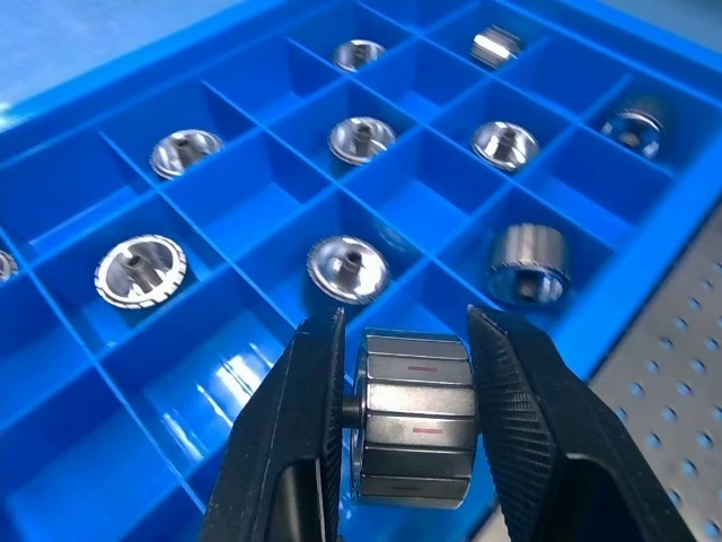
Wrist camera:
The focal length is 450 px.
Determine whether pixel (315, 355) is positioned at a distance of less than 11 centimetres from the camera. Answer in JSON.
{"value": true}
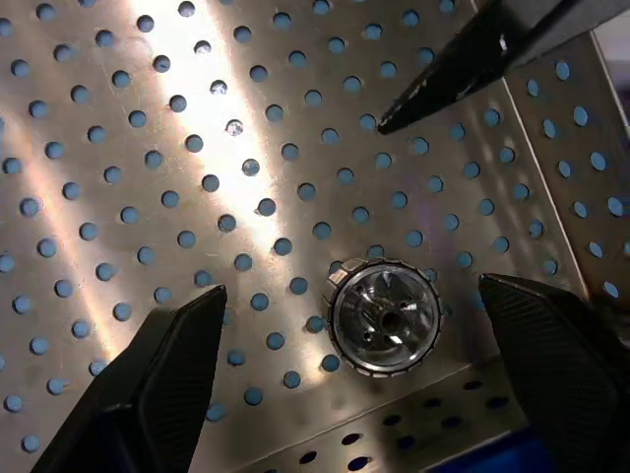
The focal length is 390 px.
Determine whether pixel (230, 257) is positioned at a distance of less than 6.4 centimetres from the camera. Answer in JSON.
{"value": false}
